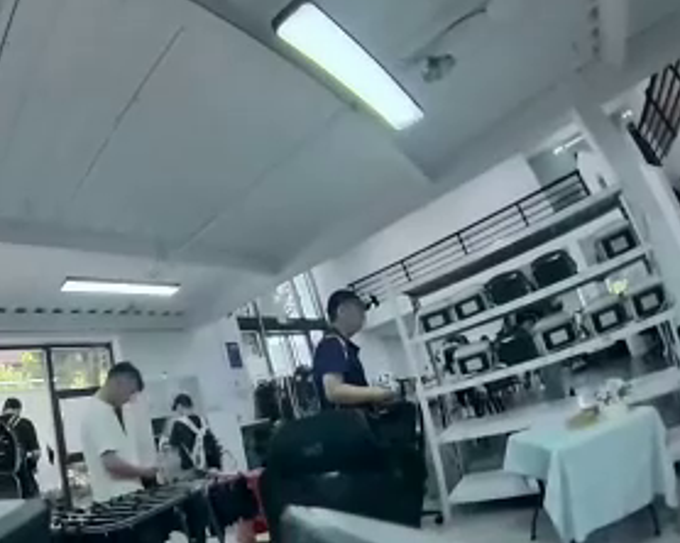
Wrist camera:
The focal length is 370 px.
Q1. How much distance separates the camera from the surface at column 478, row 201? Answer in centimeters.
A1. 844.8 cm.

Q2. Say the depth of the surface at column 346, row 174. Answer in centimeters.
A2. 323.3 cm.

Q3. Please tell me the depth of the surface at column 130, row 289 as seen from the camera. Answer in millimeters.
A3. 2911 mm.

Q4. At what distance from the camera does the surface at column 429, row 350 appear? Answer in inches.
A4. 130.4 in.

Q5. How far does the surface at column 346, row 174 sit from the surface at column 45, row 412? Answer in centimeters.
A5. 414.2 cm.

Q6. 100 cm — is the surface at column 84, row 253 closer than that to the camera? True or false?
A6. False.

